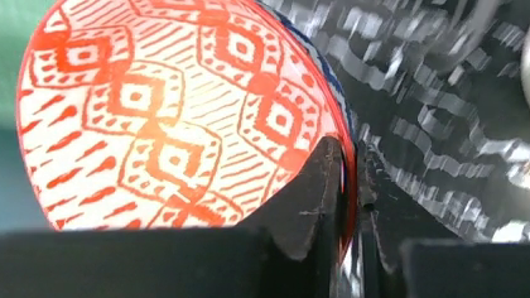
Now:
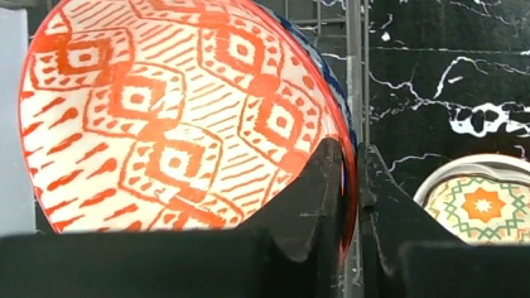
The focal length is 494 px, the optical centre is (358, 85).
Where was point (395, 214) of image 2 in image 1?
on the gripper
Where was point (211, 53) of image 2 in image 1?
moved
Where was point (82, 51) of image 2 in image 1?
moved
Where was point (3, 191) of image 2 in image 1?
out of view
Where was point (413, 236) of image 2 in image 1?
on the gripper
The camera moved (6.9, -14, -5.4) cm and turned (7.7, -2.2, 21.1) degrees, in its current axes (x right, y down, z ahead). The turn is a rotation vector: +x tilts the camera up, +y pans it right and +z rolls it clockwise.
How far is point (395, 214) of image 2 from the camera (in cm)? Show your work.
Same point in image 1: it moves with the camera, so can't triangulate
Depth by eye ≈ 9.1 cm
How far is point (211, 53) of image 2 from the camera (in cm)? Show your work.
Same point in image 1: it moved, so can't triangulate
Depth by eye ≈ 17.8 cm
